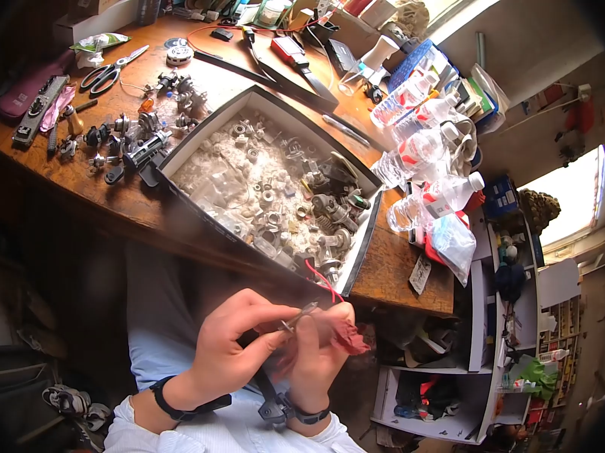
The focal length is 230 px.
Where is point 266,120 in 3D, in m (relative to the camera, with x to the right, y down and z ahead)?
(-0.067, -0.198, 0.400)

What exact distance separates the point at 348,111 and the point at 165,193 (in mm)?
486

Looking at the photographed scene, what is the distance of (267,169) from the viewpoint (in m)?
0.385

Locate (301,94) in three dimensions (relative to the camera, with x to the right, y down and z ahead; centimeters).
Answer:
(-0.1, -29.9, 46.7)

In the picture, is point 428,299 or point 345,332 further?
point 428,299

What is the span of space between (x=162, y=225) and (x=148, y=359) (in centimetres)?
31.9

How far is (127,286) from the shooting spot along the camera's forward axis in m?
0.418

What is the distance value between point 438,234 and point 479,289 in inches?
29.42

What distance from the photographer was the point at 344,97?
0.570 meters

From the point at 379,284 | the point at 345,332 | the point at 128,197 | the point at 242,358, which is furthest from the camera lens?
the point at 379,284

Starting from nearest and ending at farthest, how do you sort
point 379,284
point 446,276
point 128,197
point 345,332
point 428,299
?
point 345,332, point 128,197, point 379,284, point 428,299, point 446,276

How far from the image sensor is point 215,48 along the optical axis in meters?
0.417

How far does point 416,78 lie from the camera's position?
45.8cm

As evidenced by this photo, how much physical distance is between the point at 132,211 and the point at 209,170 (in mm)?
134

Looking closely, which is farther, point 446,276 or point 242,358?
point 446,276

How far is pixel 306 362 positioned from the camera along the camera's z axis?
21.0 centimetres

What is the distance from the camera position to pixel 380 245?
46.1 cm

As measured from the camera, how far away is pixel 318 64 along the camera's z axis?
567 mm

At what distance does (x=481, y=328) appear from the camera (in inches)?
32.50

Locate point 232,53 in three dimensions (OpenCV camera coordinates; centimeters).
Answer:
(-16.8, -41.8, 43.1)

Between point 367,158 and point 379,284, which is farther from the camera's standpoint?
point 367,158

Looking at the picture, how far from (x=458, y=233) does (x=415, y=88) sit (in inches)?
15.51

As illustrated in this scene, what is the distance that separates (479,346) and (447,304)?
0.637 metres
